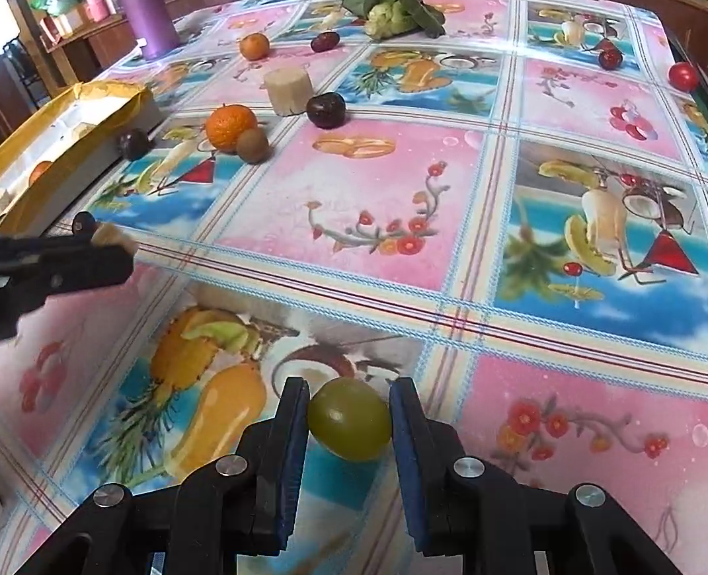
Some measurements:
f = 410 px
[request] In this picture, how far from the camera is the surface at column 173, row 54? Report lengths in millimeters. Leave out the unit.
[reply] 474
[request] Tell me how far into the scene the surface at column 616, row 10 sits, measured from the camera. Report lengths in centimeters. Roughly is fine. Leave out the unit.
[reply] 32
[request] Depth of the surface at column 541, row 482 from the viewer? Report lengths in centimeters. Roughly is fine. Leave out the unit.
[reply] 12
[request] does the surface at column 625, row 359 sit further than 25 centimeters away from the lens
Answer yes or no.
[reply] no
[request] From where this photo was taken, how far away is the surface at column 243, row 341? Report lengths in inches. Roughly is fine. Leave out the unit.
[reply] 7
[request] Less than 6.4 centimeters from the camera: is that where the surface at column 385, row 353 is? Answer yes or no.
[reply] no
